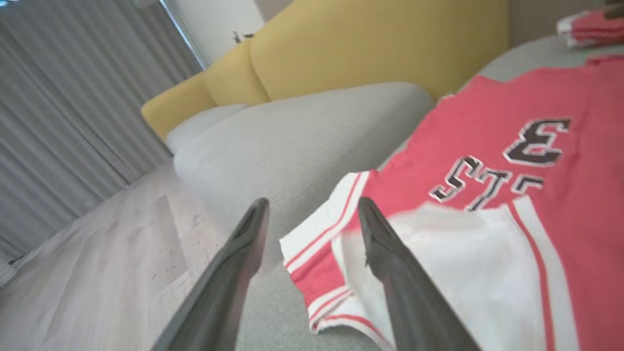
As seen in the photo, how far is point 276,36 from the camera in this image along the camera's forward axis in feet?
3.426

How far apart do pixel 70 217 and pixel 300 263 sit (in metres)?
3.542

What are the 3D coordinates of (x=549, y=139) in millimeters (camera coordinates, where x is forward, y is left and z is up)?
(212, -222, 43)

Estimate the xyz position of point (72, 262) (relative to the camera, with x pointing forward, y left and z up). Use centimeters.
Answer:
(157.0, 165.3, -53.1)

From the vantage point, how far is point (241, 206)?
49.3cm

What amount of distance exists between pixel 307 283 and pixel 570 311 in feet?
0.557

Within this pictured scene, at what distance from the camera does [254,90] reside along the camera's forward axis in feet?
4.915

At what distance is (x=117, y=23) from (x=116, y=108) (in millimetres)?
905

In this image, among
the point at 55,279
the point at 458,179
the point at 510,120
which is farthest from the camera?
the point at 55,279

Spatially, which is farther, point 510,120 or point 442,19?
point 442,19

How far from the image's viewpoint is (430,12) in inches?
21.28

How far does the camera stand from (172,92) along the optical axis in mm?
2206

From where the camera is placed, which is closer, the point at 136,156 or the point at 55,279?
the point at 55,279

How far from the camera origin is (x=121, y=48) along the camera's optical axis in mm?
2495

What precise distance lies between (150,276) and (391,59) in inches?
49.62

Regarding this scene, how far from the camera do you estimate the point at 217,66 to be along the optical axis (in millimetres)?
1765

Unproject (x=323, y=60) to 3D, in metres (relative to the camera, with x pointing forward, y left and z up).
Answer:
(0.894, -0.045, 0.472)

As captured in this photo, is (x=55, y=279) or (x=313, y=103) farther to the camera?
(x=55, y=279)

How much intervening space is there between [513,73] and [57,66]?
11.759 feet

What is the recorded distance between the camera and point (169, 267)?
3.341 ft

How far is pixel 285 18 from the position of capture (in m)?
0.962

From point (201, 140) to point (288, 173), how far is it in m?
0.751

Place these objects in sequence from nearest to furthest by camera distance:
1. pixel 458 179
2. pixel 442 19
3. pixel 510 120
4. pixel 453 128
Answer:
1. pixel 458 179
2. pixel 510 120
3. pixel 453 128
4. pixel 442 19
